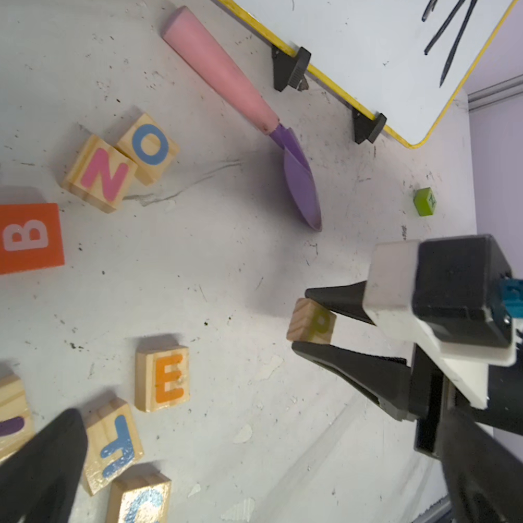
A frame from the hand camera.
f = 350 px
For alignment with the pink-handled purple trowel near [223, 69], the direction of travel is left.
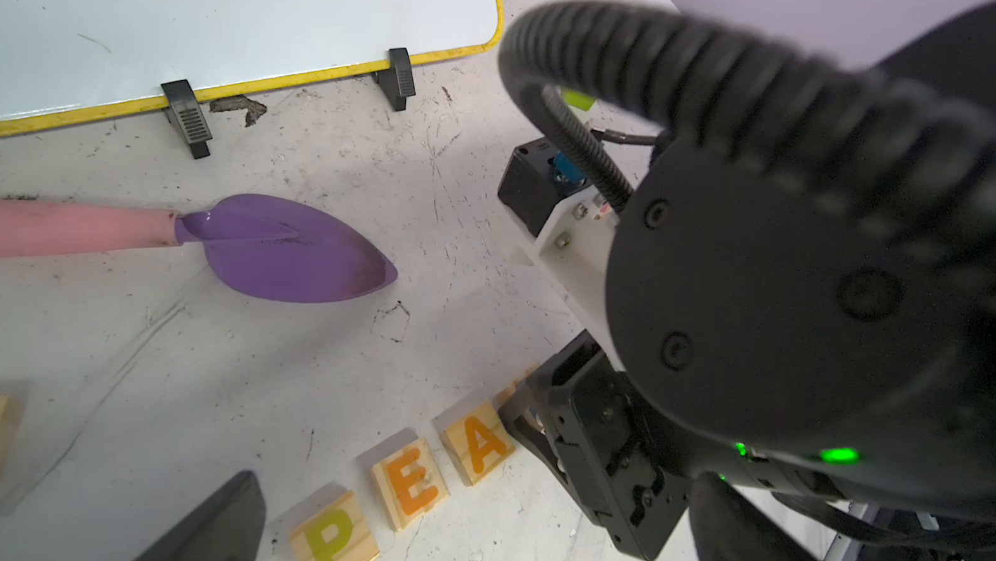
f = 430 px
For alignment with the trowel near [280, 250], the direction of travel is left.
